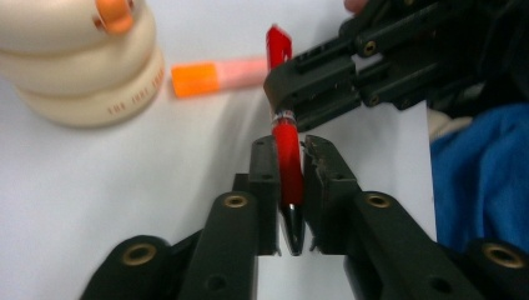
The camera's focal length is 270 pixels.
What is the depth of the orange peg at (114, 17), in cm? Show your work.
Actual size ≈ 1.7 cm
Endpoints: (100, 17), (132, 17)
Apparent size = 132 - 100 = 32 px
Distance = focal length × actual size / apparent size = 270 × 1.7 / 32 = 14.3 cm
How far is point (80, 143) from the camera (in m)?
0.194
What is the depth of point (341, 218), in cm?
7.6
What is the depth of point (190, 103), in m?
0.225
